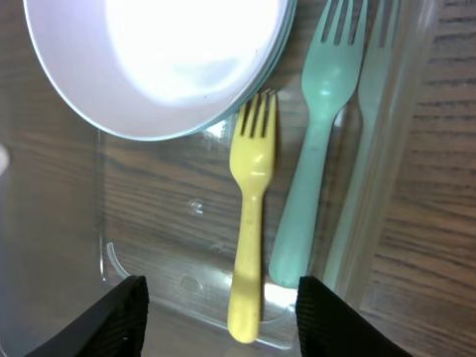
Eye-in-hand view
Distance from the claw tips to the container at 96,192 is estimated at 179 millimeters.
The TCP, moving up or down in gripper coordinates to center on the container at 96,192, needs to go 42 millimeters down.
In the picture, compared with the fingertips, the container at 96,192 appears higher.
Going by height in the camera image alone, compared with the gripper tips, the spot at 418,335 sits lower.
